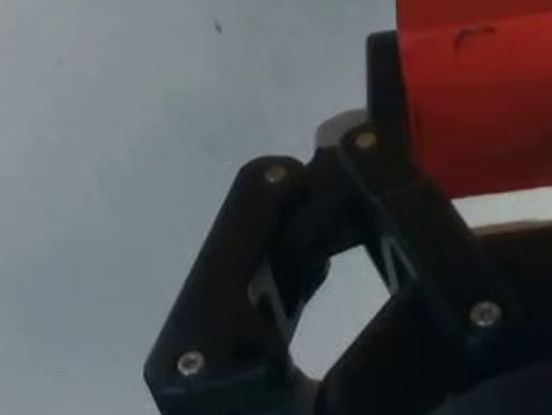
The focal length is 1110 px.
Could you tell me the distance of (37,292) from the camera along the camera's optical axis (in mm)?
480

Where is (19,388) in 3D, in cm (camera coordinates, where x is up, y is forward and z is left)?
(-8.2, 52.0, 11.6)

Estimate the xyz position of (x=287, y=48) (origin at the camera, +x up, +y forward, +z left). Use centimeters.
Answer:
(5.7, 39.8, -0.4)

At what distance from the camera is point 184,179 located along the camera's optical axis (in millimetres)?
438

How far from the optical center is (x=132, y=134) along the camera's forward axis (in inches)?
16.68

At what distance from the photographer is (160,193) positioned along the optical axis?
443mm

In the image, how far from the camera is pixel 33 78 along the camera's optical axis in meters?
0.408

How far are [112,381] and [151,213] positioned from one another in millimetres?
105

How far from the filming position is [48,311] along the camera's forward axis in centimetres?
48.6

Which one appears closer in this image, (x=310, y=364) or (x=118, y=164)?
(x=118, y=164)

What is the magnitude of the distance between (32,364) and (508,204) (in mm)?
224

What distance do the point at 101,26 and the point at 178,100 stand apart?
39mm

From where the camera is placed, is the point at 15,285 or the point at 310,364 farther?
the point at 310,364

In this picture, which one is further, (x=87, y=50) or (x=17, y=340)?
(x=17, y=340)

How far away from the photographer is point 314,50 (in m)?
0.398

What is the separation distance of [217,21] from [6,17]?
0.071 meters

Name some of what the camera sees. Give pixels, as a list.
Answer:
- red block (514, 37)

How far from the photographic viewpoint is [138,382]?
518 millimetres
